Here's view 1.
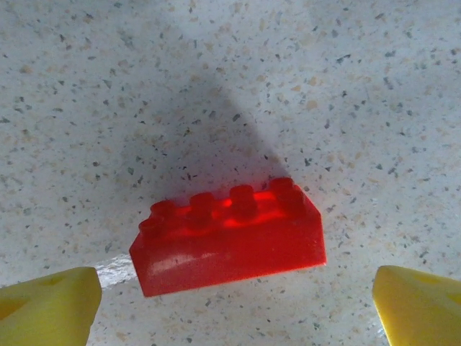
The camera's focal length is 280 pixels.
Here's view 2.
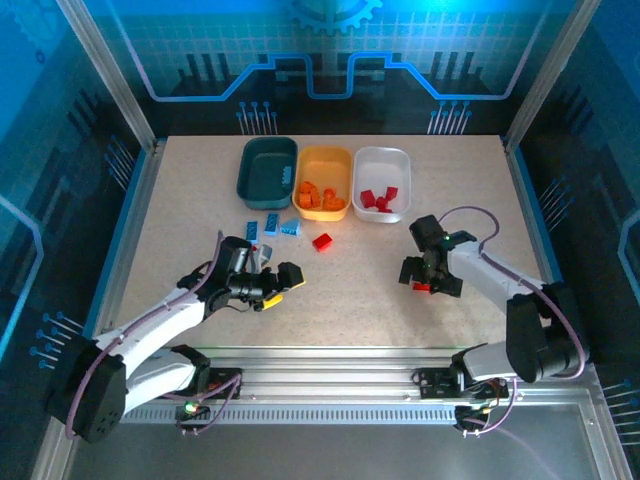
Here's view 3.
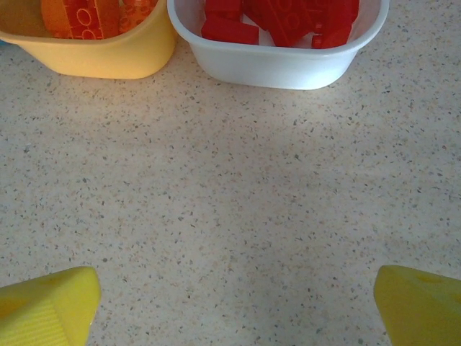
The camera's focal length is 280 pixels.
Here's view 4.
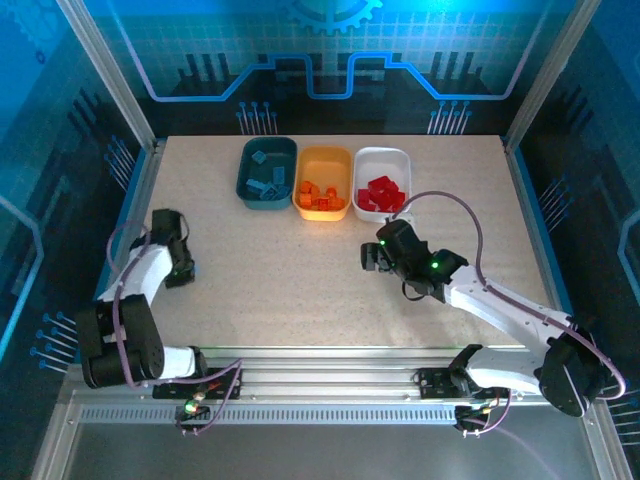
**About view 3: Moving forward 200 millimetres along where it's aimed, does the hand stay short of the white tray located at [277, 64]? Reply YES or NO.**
NO

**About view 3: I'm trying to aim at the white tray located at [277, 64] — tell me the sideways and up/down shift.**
Right 32 millimetres / up 54 millimetres

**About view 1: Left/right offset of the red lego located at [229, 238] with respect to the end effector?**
Left 2 millimetres

